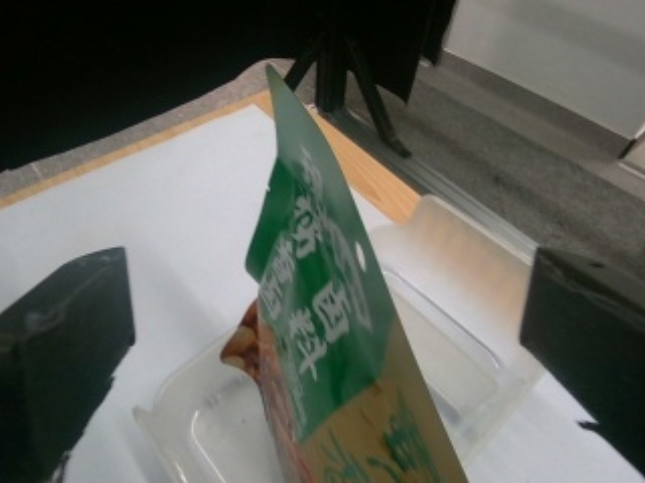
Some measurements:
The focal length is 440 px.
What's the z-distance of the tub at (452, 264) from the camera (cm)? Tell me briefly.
The tub at (452, 264) sits about 33.3 cm away.
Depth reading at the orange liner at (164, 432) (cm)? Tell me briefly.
I'd need a view that shows the orange liner, and this one doesn't.
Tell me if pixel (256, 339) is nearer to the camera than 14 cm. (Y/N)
N
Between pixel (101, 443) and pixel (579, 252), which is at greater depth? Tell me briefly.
That's pixel (579, 252).
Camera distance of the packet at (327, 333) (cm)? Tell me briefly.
Maybe 15.8 cm.
